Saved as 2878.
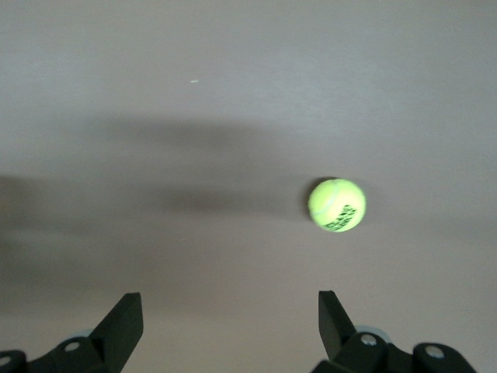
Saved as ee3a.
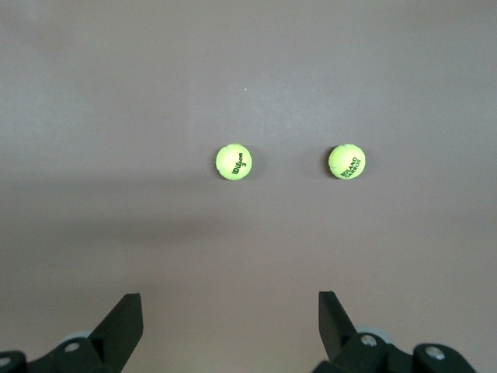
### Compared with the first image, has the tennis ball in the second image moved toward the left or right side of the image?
Left

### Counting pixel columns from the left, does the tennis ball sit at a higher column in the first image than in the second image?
Yes

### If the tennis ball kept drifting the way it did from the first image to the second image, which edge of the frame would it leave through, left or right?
Left

